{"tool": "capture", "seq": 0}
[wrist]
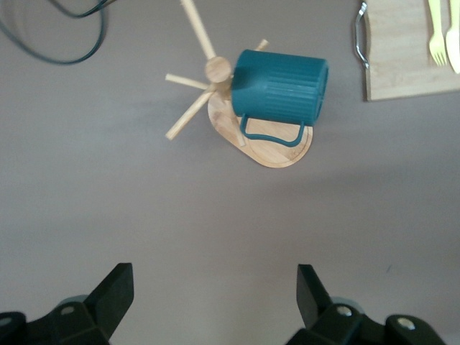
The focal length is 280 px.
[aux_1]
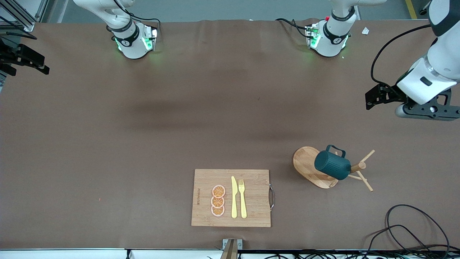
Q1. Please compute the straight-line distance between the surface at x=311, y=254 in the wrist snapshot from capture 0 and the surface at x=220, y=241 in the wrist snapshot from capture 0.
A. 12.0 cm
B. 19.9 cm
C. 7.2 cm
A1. B.

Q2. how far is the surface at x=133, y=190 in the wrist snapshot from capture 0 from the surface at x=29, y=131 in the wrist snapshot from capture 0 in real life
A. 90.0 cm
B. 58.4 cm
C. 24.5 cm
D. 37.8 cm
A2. C.

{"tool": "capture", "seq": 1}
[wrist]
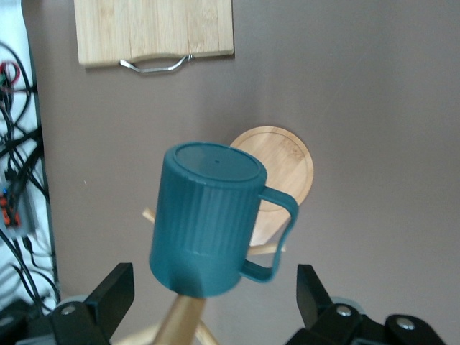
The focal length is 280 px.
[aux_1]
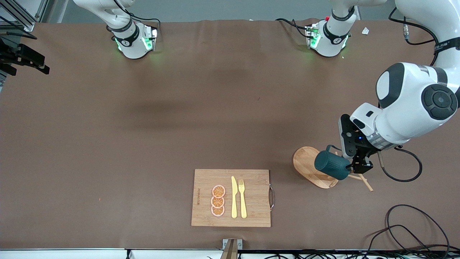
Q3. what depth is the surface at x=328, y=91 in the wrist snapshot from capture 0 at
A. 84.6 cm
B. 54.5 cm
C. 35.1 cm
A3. B.

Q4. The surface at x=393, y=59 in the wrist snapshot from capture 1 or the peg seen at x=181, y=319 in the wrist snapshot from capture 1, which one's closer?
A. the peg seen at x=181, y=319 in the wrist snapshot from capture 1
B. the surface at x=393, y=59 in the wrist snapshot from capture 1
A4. A.

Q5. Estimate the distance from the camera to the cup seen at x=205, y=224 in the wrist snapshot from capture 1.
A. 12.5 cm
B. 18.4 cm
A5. B.

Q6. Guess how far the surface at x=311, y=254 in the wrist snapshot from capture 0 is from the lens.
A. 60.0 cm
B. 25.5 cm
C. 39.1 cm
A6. A.

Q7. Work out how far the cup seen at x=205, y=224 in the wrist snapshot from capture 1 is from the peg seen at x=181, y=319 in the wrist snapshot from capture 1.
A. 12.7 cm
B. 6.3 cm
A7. B.

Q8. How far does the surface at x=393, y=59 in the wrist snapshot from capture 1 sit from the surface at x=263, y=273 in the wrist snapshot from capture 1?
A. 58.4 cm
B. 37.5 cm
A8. B.

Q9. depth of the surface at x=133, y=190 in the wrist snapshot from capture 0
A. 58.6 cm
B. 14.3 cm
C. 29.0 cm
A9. A.

